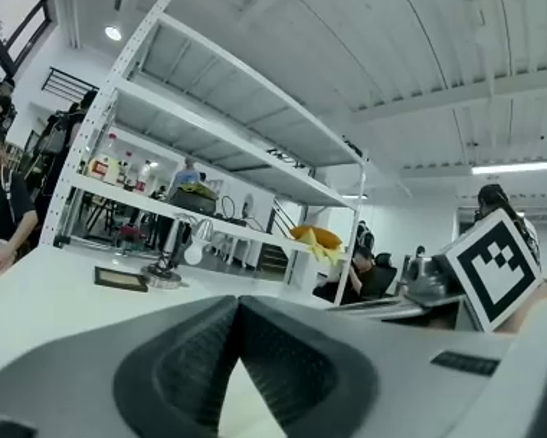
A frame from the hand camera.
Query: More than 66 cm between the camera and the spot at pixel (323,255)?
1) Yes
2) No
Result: 1
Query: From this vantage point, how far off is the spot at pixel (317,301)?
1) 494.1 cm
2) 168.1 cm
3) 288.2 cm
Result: 2
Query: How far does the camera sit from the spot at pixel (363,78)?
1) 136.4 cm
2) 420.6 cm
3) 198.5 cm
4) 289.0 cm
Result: 3
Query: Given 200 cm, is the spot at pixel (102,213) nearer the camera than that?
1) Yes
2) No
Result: 2
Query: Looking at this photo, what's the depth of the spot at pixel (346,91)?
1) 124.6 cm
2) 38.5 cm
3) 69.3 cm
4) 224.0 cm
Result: 4
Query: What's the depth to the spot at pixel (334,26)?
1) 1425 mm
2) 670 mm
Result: 1
